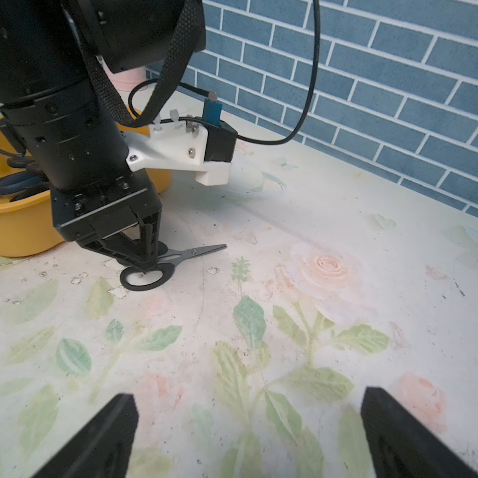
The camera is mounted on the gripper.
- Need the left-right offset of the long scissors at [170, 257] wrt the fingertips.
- Left: 8.1 cm
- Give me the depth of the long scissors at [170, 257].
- Around 29.6 cm
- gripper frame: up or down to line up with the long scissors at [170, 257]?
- Down
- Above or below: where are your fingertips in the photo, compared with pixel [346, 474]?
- Above
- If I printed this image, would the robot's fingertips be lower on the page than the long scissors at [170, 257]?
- Yes
